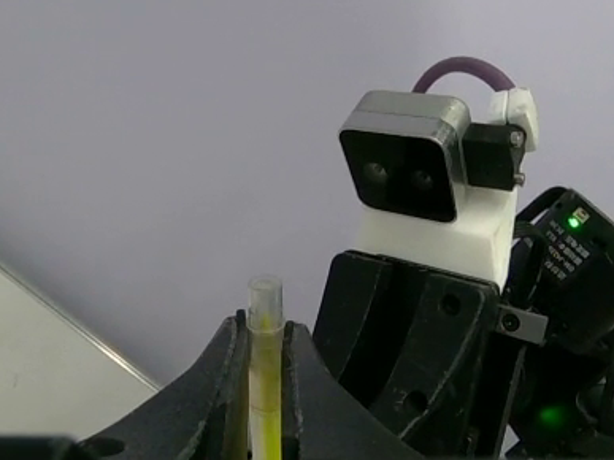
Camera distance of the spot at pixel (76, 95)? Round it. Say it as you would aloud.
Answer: twenty-eight inches
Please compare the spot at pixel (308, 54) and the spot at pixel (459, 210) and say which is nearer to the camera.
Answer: the spot at pixel (459, 210)
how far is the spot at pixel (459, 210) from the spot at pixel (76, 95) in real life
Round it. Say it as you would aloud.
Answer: twenty-four inches
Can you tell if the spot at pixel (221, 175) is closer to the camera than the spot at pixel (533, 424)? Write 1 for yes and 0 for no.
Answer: 0
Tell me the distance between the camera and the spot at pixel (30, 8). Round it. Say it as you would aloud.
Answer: twenty-eight inches
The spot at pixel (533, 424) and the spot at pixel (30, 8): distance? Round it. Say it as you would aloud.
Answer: twenty-seven inches
